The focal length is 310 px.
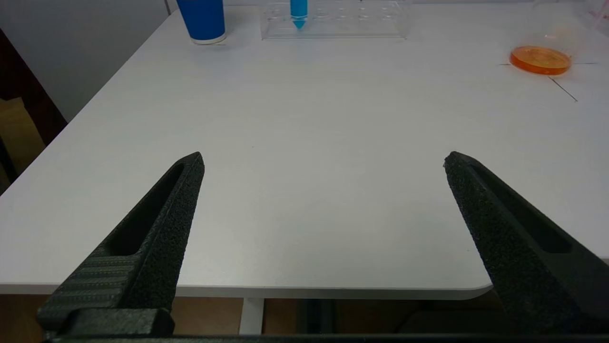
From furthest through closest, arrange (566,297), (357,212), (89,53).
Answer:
1. (89,53)
2. (357,212)
3. (566,297)

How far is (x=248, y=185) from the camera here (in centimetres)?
28.6

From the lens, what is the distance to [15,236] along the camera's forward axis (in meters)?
0.253

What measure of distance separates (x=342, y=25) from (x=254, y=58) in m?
0.171

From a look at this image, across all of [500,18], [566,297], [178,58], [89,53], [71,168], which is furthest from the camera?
[89,53]

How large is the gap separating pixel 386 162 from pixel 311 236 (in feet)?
0.362

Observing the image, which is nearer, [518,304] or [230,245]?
[518,304]

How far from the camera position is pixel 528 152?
0.306 metres

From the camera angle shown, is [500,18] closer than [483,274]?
No

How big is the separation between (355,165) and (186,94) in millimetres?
243

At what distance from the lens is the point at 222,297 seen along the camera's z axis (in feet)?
0.820

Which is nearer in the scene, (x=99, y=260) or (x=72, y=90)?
(x=99, y=260)

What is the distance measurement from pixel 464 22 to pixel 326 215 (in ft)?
1.656

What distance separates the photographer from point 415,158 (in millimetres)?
304

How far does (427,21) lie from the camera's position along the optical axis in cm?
55.6

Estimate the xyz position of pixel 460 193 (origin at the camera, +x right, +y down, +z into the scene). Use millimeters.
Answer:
(57, 9, 110)

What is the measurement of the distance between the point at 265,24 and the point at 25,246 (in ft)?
1.464

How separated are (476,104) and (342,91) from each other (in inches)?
6.39

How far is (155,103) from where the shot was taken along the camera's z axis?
0.385 metres

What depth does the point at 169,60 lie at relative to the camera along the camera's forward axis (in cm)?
46.8

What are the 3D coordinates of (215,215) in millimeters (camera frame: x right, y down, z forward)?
(-74, 40, 263)

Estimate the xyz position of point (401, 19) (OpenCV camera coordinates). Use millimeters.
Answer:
(168, -252, 513)

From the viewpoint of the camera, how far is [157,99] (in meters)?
0.392
